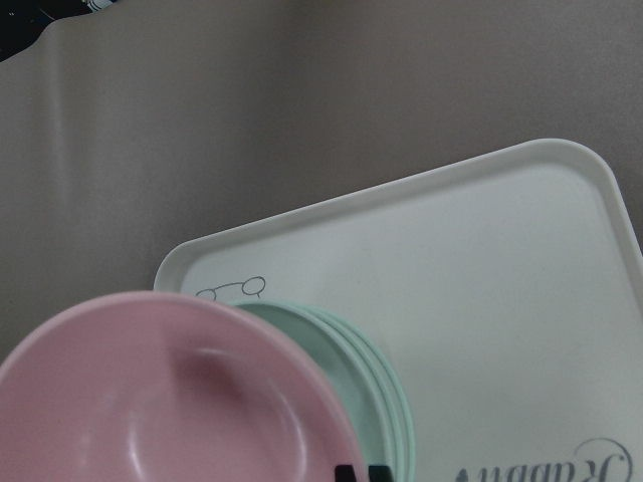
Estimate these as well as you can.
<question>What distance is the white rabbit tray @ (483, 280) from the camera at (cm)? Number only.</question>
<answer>26.6</answer>
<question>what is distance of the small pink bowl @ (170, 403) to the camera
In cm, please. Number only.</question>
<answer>20.1</answer>
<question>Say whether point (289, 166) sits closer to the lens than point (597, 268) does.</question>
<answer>No.</answer>
